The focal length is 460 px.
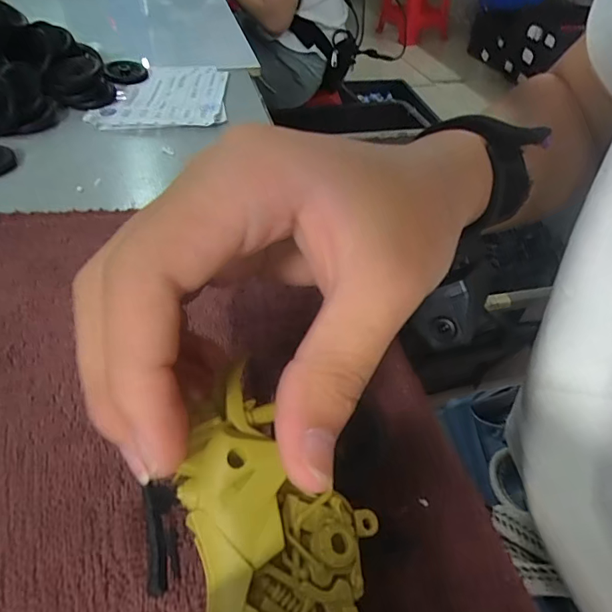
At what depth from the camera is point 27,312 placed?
202 mm

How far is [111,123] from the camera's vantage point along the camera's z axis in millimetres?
347

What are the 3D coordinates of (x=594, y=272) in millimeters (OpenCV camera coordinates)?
(123, -14, 195)

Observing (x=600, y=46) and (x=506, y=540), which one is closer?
(x=600, y=46)

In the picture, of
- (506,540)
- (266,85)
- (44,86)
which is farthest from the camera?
(266,85)

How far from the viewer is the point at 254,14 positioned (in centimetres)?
109.4

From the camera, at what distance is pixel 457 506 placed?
0.149 metres

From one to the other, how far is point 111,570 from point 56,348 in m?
0.094

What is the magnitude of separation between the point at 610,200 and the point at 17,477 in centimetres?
24.4

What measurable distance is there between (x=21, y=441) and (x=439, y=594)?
0.472 ft

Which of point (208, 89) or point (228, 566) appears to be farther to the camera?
point (208, 89)

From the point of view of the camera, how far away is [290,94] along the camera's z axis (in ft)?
4.022

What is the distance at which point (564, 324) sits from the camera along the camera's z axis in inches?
8.04

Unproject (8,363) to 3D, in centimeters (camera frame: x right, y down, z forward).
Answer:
(-11.9, 2.3, 18.3)

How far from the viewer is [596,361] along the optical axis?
0.642 ft

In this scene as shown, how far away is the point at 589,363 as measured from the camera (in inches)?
7.76

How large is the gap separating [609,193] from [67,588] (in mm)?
238

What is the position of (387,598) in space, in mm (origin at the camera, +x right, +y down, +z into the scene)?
(23, 82, 129)

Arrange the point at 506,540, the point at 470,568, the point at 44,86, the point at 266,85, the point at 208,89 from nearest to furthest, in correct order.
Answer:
the point at 470,568 → the point at 506,540 → the point at 44,86 → the point at 208,89 → the point at 266,85

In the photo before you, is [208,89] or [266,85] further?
[266,85]

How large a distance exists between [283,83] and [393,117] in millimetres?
304

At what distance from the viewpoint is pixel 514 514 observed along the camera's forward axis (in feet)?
0.834

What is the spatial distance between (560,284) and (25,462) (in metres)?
0.223
